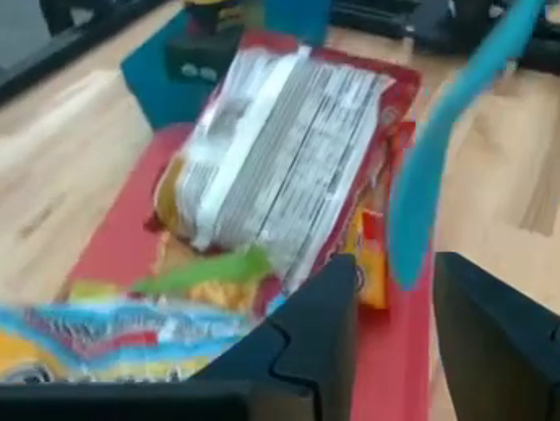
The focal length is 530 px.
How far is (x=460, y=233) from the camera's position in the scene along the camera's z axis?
363 millimetres

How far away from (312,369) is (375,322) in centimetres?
26.2

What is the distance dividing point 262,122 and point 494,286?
0.198m

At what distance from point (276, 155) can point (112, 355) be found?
11.7cm

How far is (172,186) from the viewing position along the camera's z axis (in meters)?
0.281

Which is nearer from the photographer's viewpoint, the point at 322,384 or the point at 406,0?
the point at 322,384

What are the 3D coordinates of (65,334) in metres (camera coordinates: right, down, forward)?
(-0.080, 0.047, 0.215)

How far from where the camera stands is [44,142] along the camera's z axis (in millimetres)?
481

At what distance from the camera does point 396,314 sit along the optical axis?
313 mm

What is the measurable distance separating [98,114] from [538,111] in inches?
15.87

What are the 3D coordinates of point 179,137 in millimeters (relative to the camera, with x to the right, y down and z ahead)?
(-64, -48, 355)

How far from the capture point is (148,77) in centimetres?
42.9

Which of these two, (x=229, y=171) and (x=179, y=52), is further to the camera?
(x=179, y=52)

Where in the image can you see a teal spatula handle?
(456, 99)

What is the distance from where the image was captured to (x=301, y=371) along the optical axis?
6.1 cm

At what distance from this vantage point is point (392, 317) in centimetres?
31.3

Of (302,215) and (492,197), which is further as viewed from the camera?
(492,197)

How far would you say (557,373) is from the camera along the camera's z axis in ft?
0.188
